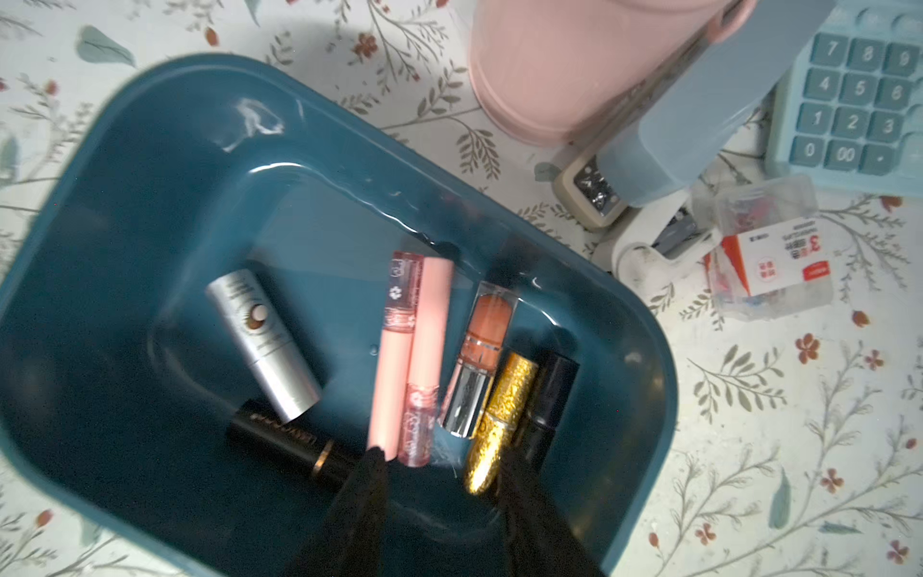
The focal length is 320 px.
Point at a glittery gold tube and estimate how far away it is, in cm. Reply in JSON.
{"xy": [495, 431], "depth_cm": 17.1}
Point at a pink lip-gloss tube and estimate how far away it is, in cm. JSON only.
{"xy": [418, 423], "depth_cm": 17.0}
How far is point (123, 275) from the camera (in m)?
0.149
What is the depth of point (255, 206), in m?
0.178
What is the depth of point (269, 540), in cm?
13.8
